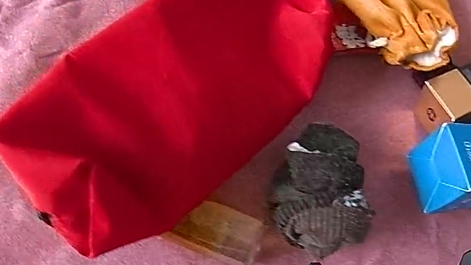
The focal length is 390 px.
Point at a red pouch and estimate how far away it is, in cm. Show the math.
Pixel: (135, 127)
Edges: (112, 24), (239, 169)
Span in pixels = √((239 - 112)² + (169 - 24)²) = 193 px
Actual span ≈ 9.5 cm
Distance = focal length × actual span / span in pixels = 390 × 9.5 / 193 = 19.2 cm
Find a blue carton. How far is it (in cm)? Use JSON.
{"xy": [466, 164], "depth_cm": 19.1}
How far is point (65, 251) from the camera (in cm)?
21.2
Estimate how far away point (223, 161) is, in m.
0.193
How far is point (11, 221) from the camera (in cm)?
20.9
